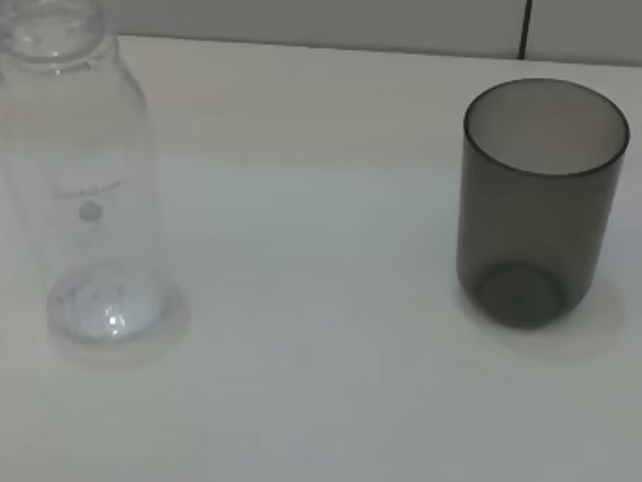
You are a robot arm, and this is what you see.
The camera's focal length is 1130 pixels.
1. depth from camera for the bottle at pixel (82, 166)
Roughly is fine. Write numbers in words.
Four hundred fifty millimetres
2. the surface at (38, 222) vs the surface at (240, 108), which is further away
The surface at (240, 108)
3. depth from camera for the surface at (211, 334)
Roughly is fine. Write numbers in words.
Five hundred twenty-seven millimetres
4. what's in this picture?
A clear bottle and a dark translucent cup standing on a white surface, with a light wall behind them.
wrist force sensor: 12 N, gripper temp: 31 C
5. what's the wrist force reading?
The wrist force reading is 12 N.
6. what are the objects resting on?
They're resting on a white surface.
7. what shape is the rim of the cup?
round
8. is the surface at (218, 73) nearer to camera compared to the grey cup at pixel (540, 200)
No
